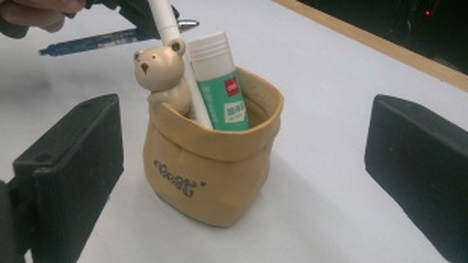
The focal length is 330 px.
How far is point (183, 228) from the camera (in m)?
0.201
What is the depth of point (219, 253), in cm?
19.0
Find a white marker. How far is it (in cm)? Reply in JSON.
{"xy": [162, 17], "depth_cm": 20.0}
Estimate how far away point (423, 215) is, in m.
0.078
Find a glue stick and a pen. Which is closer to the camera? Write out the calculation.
Glue stick: at (218, 88), depth ~ 19.6 cm
Pen: at (106, 41), depth ~ 27.8 cm
Depths: 19.6 < 27.8
Closer to the camera: glue stick
